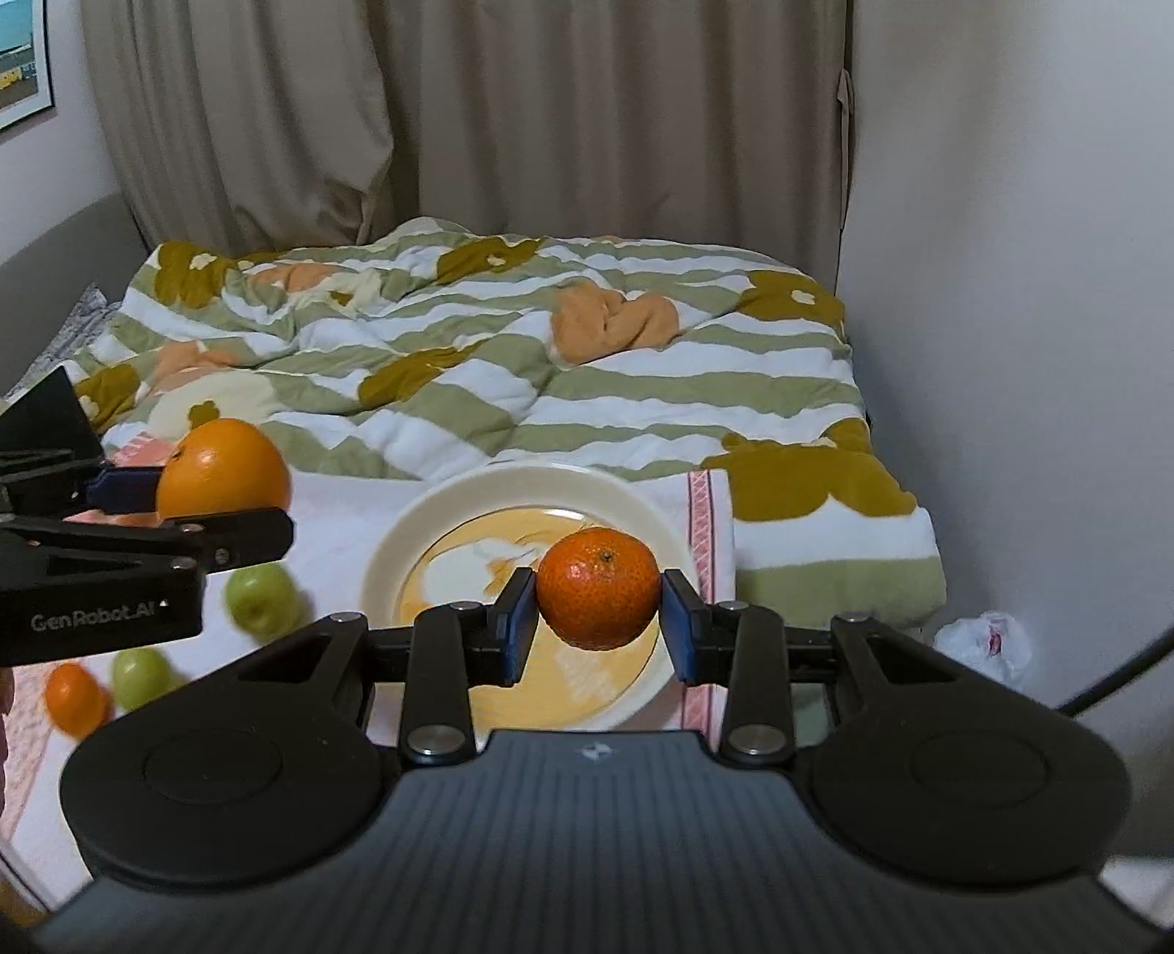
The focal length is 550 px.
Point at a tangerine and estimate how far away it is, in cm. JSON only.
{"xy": [599, 587], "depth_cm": 12.8}
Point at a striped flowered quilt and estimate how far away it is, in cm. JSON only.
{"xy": [513, 352], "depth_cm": 80.3}
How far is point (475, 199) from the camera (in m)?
1.33
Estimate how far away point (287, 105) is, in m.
1.04
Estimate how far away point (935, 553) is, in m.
0.44
